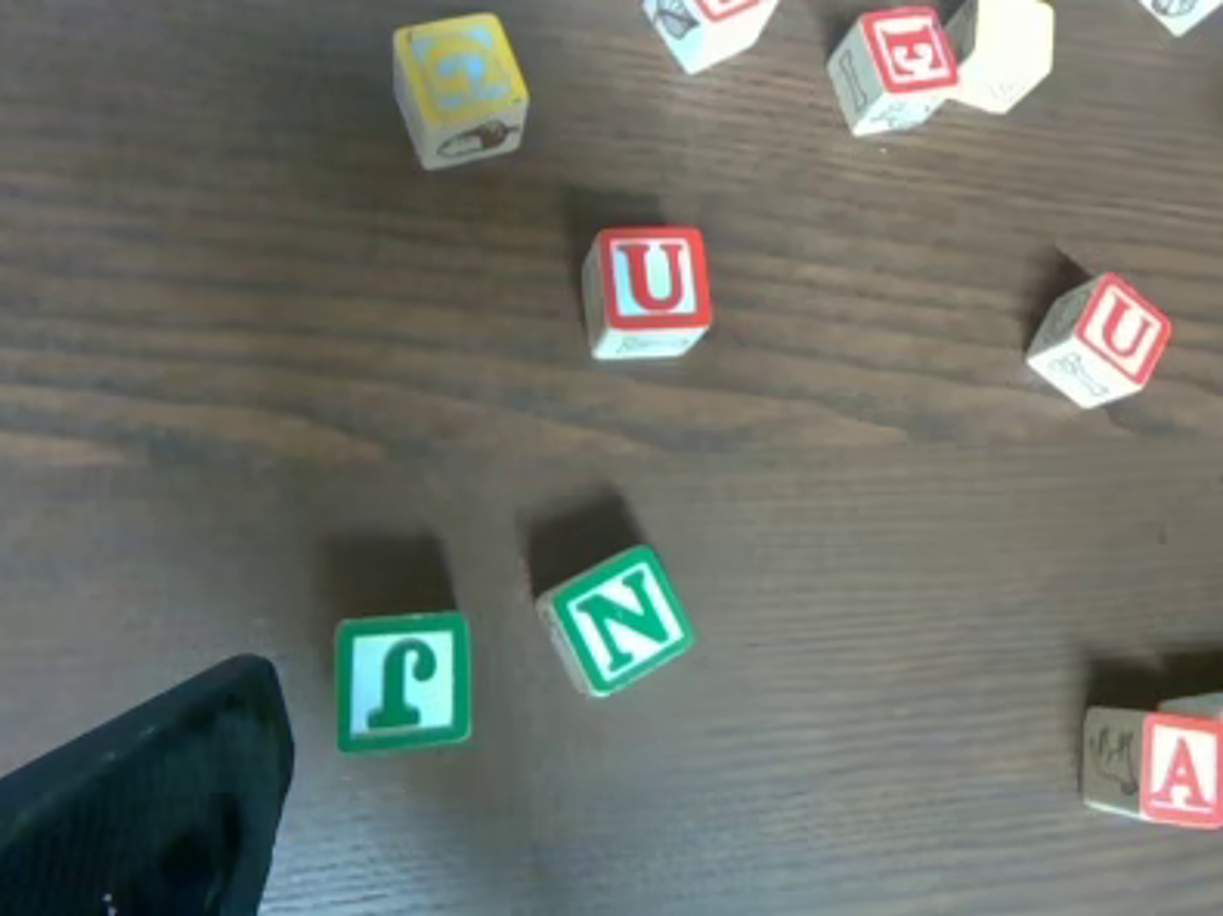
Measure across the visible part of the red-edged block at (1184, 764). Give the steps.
Real span ≈ 3.1 cm
Edge pixels: (1184, 716), (1184, 824)
Span in pixels = 824 − 716 = 108 px
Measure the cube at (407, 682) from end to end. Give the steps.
Real span ≈ 3.0 cm
Edge pixels: (335, 682), (469, 682)
Span in pixels = 469 − 335 = 134 px
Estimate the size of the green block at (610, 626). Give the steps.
Real span ≈ 3.2 cm
Edge pixels: (560, 652), (674, 595)
Span in pixels = √((674 − 560)² + (652 − 595)²) = 127 px
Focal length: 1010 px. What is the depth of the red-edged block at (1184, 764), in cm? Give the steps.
Depth = focal length × real span / span in pixels = 1010 × 3.1 / 108 = 29.0 cm
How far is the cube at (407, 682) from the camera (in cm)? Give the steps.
Depth = focal length × real span / span in pixels = 1010 × 3.0 / 134 = 22.6 cm
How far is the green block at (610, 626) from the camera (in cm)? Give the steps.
Depth = focal length × real span / span in pixels = 1010 × 3.2 / 127 = 25.4 cm
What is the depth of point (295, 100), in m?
0.295
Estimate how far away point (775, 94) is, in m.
0.349
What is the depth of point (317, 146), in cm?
29.4
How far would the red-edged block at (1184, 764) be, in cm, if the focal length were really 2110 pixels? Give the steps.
Depth = focal length × real span / span in pixels = 2110 × 3.1 / 108 = 60.6 cm
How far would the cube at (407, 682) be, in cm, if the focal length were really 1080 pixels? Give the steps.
Depth = focal length × real span / span in pixels = 1080 × 3.0 / 134 = 24.2 cm
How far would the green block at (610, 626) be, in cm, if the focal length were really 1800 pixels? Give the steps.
Depth = focal length × real span / span in pixels = 1800 × 3.2 / 127 = 45.4 cm
